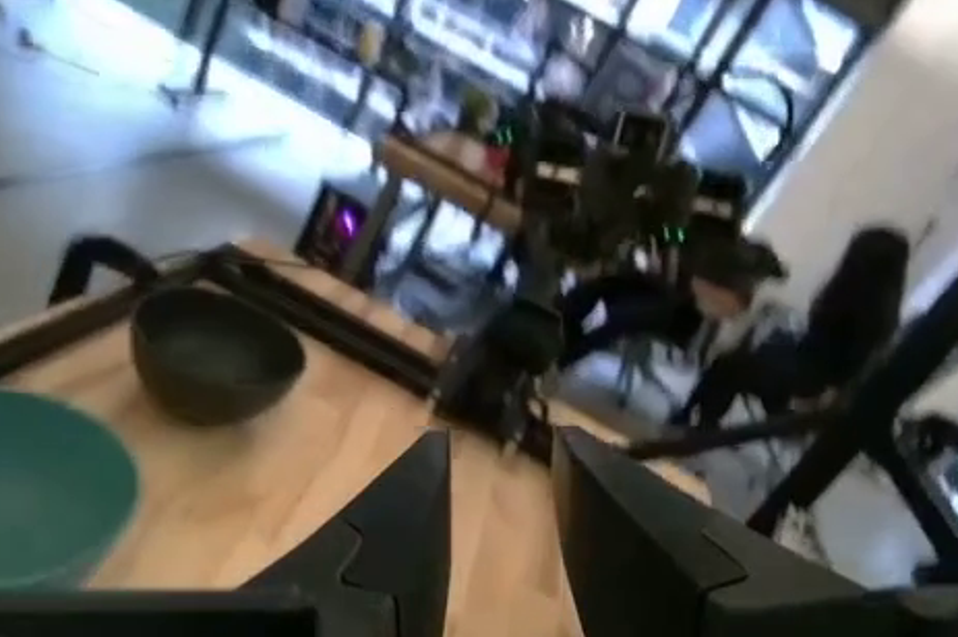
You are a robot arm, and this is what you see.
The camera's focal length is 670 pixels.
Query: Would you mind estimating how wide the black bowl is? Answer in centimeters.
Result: In reality, the black bowl is 14.0 centimeters wide.
